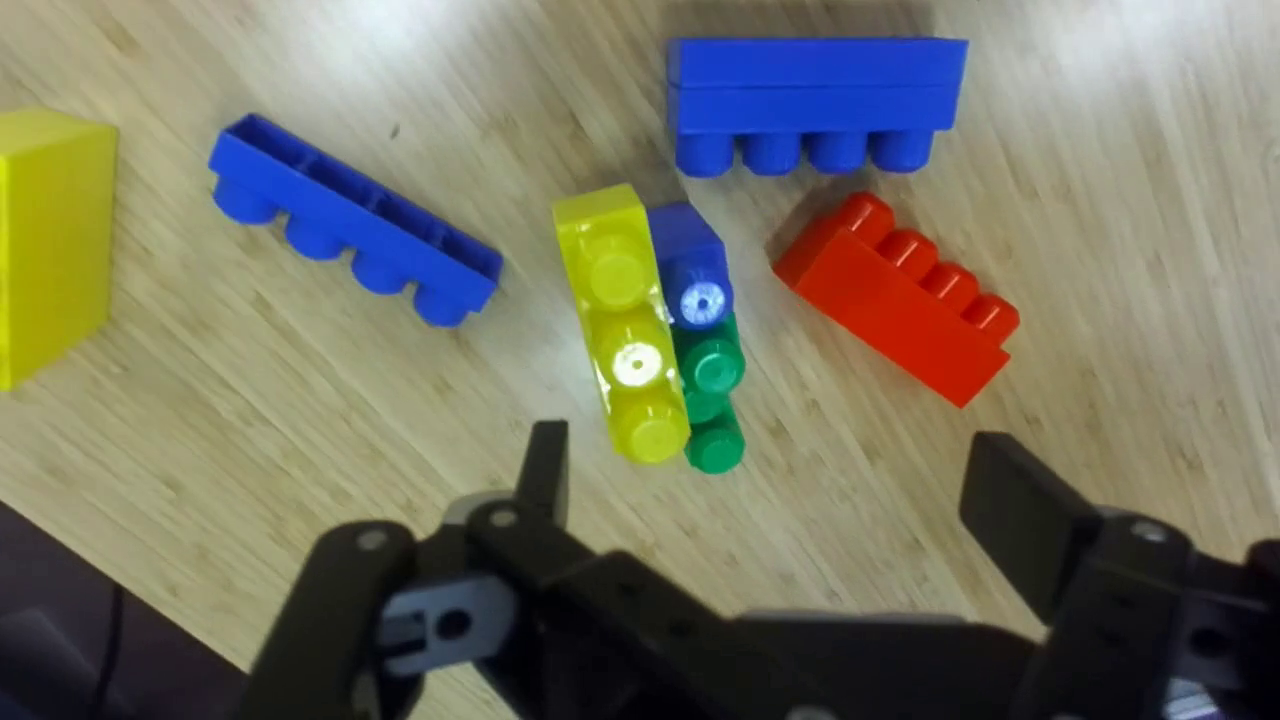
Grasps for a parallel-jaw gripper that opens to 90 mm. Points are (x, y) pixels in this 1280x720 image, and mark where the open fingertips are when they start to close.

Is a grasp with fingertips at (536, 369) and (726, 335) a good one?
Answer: Yes

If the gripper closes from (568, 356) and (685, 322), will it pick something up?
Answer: Yes

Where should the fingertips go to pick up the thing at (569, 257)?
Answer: [[554, 335], [691, 303]]

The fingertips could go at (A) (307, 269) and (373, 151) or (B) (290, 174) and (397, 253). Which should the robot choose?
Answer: A

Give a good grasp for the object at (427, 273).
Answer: [[336, 279], [395, 168]]

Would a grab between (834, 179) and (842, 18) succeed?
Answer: Yes

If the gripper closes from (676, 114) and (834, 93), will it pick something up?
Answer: No

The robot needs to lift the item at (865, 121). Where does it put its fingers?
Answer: [[793, 190], [811, 10]]

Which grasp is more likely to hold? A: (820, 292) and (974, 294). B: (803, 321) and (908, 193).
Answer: B

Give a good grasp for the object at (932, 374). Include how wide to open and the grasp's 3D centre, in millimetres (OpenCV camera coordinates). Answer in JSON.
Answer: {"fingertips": [[848, 350], [951, 232]], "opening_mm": 79, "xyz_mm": [137, -37, 387]}

